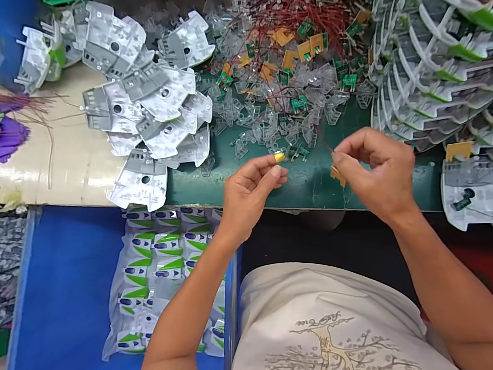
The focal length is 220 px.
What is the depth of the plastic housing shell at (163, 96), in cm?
38.8
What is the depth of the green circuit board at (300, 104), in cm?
38.7
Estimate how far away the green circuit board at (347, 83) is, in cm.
36.3
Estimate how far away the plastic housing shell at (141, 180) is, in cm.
40.4
